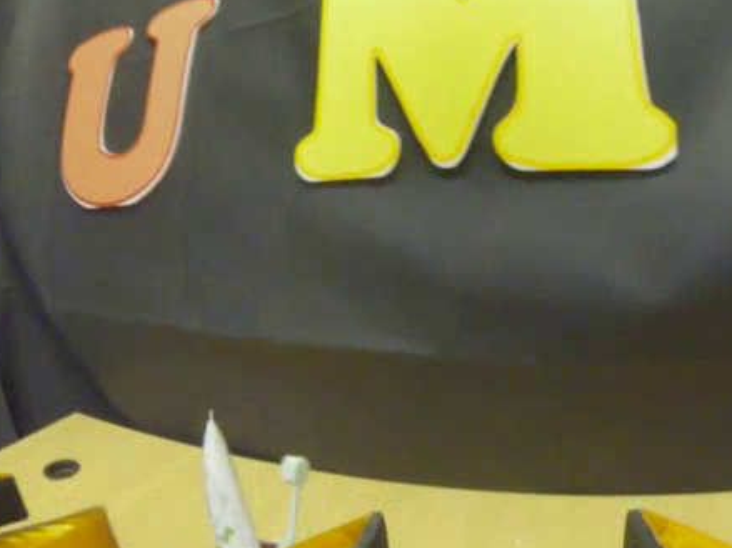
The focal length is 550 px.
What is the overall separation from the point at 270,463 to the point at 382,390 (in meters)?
0.188

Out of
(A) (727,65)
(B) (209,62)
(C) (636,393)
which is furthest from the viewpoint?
(B) (209,62)

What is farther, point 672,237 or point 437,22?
point 437,22

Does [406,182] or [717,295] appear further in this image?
[406,182]

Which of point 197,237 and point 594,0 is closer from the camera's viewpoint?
point 594,0

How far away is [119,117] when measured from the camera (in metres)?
0.649

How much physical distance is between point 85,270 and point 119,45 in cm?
34.8

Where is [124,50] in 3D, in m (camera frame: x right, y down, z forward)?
(-0.351, -0.347, 0.648)

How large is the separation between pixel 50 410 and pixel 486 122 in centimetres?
81.1

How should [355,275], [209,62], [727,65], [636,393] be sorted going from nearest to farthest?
[727,65] → [636,393] → [355,275] → [209,62]

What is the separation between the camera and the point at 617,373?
17.08 inches

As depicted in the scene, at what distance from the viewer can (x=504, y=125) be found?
0.446 m

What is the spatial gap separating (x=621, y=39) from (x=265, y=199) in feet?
1.244

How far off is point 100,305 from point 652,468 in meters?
0.694

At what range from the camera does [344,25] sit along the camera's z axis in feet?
1.653

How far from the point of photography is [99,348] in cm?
69.3

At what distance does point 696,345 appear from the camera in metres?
0.400

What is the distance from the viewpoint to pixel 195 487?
528 mm

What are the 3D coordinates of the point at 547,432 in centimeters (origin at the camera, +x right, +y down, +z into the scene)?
(16.6, 16.7, 47.3)

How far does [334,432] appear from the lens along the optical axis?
571 millimetres

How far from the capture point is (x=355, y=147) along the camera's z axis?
0.512 m

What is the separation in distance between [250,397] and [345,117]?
0.357 metres

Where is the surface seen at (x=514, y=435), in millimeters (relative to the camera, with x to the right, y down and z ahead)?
(137, 173, 487)
